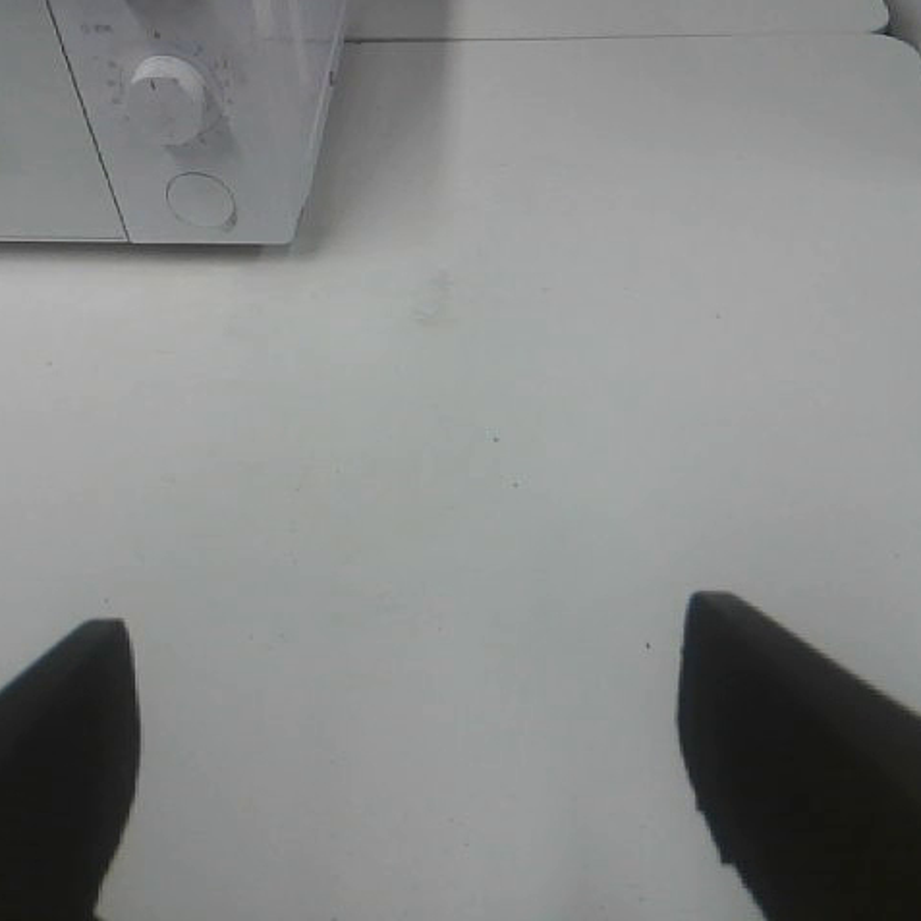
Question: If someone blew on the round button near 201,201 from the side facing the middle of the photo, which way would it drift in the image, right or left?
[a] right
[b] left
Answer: b

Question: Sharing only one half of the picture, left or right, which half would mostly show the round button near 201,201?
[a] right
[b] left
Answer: b

